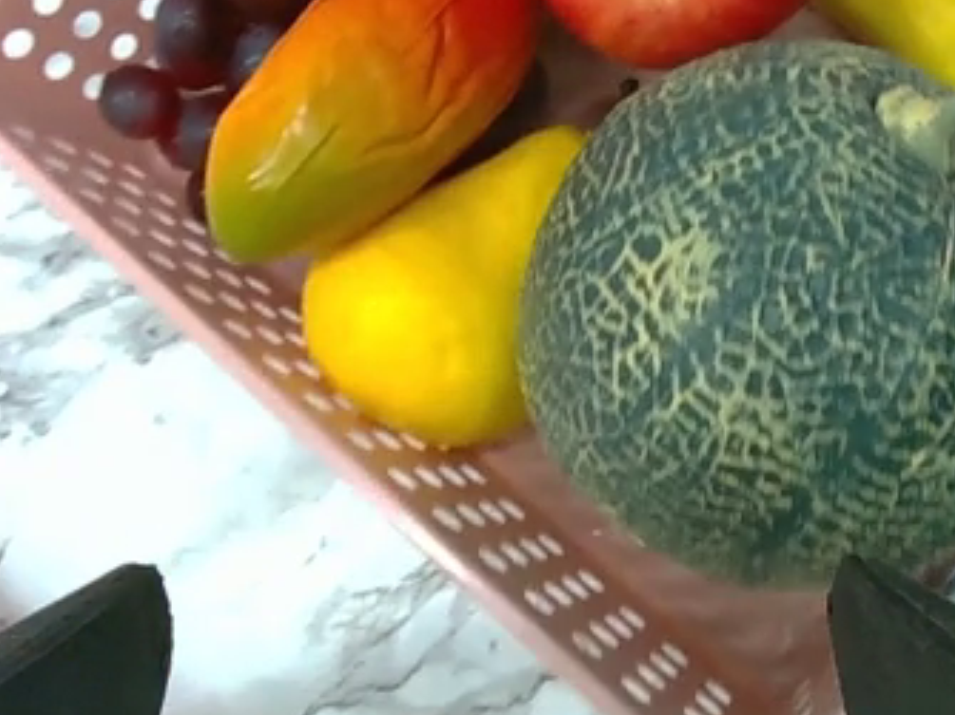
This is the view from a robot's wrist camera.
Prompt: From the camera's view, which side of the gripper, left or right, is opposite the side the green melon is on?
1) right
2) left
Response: 2

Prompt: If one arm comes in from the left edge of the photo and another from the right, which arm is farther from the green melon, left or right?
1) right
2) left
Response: 2

